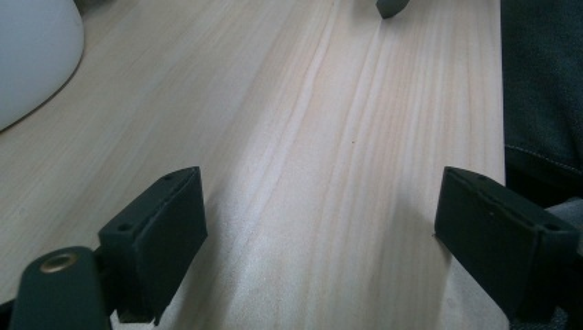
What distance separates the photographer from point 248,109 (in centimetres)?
13.3

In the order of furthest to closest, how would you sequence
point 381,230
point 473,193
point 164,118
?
point 164,118 > point 381,230 > point 473,193

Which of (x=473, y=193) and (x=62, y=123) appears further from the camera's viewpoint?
(x=62, y=123)

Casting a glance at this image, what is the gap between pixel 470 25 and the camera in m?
0.167

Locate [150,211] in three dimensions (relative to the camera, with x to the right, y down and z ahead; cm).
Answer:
(-3.1, 1.0, 6.6)

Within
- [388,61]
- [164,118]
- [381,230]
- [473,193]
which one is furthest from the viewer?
[388,61]

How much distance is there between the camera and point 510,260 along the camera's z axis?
0.061 metres

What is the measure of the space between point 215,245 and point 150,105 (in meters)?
0.071

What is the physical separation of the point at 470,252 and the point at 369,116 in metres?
0.074

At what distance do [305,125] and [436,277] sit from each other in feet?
0.249

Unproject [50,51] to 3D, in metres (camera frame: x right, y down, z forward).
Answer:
(-0.102, -0.048, 0.124)

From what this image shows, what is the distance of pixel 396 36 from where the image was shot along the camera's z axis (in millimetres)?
160

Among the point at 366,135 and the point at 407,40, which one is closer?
the point at 366,135

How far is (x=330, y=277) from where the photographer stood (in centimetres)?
10.0

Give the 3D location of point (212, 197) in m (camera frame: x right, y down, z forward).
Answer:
(-0.030, 0.012, 0.113)

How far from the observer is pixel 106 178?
114 mm

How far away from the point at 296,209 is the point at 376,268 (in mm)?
34

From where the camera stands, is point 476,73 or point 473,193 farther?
point 476,73

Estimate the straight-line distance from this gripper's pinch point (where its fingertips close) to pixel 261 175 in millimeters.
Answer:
22

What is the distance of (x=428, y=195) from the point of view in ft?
0.381

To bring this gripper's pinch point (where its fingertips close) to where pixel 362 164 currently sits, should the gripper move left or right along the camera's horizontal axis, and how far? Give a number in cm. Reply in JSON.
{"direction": "right", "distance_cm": 1.9}

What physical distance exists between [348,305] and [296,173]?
0.050 m

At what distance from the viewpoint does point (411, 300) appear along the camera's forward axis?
0.098 meters

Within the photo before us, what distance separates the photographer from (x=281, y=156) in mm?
122

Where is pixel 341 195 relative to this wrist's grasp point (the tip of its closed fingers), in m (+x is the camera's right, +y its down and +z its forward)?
(0.010, 0.004, 0.001)

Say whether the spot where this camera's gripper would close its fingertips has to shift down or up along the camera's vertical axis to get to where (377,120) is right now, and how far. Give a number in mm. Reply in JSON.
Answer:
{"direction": "up", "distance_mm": 27}

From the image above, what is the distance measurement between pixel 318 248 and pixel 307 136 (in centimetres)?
4.7
